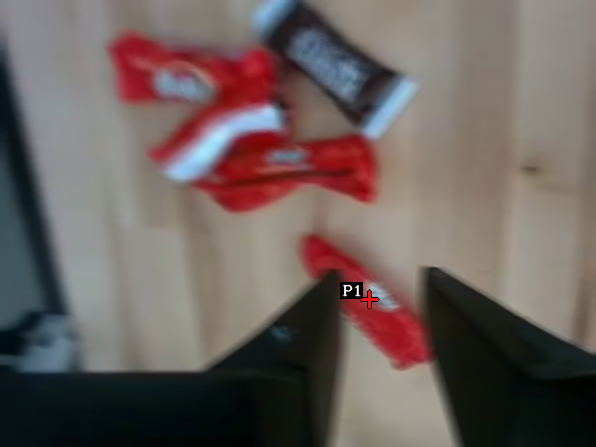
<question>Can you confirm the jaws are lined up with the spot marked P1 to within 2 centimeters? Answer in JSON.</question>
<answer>{"estimate": false}</answer>
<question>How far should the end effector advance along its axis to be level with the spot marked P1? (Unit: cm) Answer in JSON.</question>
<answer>{"estimate_cm": 7.9}</answer>
